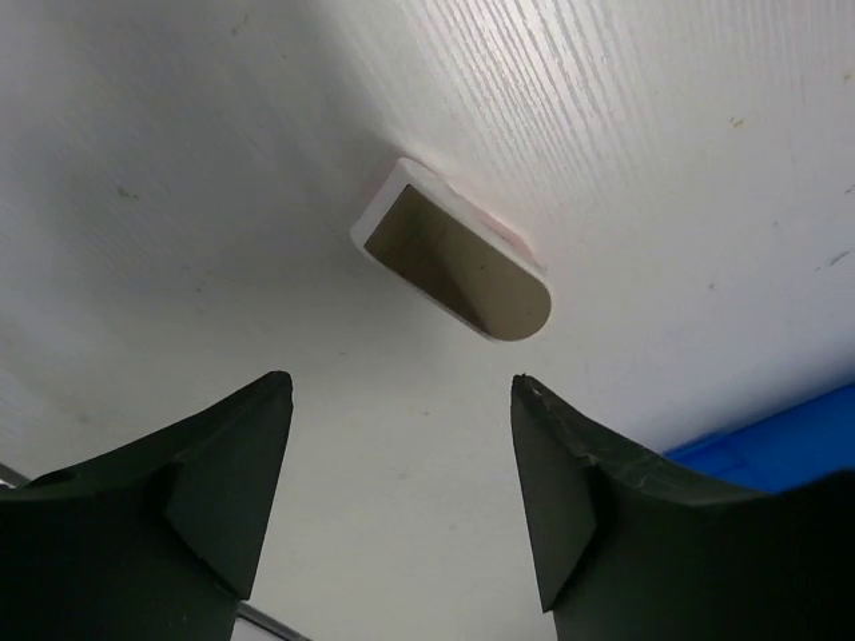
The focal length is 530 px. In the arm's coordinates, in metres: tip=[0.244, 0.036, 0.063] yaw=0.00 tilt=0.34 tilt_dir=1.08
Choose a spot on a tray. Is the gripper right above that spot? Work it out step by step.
Tray: at (790, 434)
Where the gripper would land: (379, 288)
Offset right in the image ≈ 0.194 m
Offset up in the image ≈ -0.088 m
Image right, in the arm's axes = (cos(yaw), sin(yaw)) = (cos(0.00), sin(0.00)) = (1.000, 0.000)
Image up, in the arm's axes = (-sin(yaw), cos(yaw)) = (0.000, 1.000)
Move = offset right × image right + offset up × image up = 0.194 × (1.000, 0.000) + (-0.088) × (0.000, 1.000) = (0.194, -0.088) m
Goal = tip + move = (0.244, 0.036) + (0.194, -0.088) = (0.438, -0.052) m
Length of the move = √(0.194² + (-0.088)²) = 0.213 m
Lined up (within 0.02 m)? 0.213 ≥ 0.02, so no
